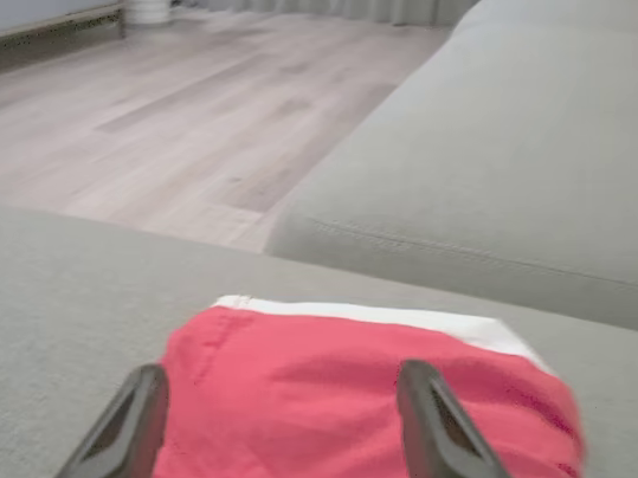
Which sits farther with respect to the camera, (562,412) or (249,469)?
(562,412)

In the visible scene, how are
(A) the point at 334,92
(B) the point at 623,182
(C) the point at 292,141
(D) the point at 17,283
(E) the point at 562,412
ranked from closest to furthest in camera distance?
(E) the point at 562,412 → (D) the point at 17,283 → (B) the point at 623,182 → (C) the point at 292,141 → (A) the point at 334,92

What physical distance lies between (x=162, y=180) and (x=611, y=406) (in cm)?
135.3

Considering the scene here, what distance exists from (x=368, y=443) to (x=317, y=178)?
44.7 centimetres

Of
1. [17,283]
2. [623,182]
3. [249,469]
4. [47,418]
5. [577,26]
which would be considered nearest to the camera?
[249,469]

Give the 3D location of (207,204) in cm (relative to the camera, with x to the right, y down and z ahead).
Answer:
(-26.3, -8.0, 139.1)

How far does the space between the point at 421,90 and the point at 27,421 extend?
29.44 inches

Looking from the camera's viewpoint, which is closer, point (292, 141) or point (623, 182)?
point (623, 182)

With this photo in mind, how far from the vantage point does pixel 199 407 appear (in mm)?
202

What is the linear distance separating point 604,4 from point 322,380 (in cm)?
178.6

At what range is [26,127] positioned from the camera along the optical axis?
1831 millimetres

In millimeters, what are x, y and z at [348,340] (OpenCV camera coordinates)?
(11, 39, 225)

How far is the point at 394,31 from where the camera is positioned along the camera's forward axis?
335.7 cm

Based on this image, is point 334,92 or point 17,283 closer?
point 17,283

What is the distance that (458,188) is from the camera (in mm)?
567

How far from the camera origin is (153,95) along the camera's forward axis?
217.1 centimetres

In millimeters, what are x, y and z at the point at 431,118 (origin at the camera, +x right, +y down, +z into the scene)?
(131, -138, 730)

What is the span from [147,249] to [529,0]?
5.323 feet

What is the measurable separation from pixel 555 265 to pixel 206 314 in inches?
13.35

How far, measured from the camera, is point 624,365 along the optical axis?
31.3cm

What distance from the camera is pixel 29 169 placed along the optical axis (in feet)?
5.054

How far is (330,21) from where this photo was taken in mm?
3591

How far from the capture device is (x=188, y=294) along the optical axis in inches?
13.72
